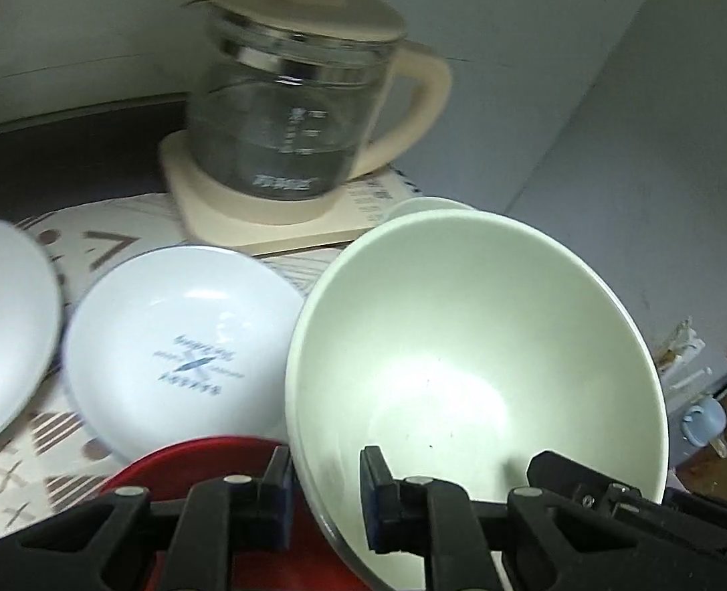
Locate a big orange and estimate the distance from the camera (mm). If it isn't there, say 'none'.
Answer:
none
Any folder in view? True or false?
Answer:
False
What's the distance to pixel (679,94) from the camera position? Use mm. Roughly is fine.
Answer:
703
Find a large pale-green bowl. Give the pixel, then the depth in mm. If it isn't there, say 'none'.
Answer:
(477,375), 210 millimetres
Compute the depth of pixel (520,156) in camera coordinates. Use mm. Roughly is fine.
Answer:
926
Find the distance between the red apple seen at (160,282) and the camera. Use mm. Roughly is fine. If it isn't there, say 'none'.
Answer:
none
